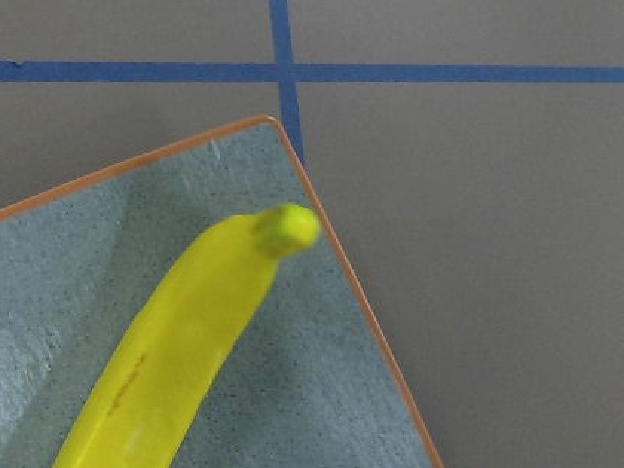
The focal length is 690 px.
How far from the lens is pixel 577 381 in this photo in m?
0.400

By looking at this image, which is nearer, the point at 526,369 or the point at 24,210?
the point at 24,210

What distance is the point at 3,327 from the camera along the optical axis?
246mm

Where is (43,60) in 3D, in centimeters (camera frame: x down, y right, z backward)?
(-8.3, -12.8, -32.0)

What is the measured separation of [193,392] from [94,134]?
139 millimetres

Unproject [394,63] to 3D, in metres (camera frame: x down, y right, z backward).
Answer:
(-0.095, 0.046, -0.389)

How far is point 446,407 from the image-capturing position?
14.52 inches

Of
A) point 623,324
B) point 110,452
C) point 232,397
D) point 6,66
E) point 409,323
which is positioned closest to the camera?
point 110,452

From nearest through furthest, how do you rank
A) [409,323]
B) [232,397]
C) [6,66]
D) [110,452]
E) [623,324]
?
[110,452]
[232,397]
[6,66]
[409,323]
[623,324]

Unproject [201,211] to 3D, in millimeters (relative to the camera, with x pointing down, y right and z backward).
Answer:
(-9, -45, -279)

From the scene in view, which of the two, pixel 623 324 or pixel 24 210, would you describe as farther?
pixel 623 324

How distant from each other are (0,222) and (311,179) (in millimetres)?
163

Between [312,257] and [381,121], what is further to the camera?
[381,121]

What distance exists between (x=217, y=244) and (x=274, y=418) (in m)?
0.082

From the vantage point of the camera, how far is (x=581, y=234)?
416 millimetres

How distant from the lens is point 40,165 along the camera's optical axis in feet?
1.025

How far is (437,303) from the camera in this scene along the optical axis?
0.376 metres

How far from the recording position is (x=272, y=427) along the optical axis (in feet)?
0.943

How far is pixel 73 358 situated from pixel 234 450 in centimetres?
7.6

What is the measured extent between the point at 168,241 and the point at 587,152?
0.899 ft

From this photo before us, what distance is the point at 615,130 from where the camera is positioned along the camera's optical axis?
0.436 m

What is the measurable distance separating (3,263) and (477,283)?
0.248 meters

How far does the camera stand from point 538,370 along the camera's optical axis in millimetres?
392
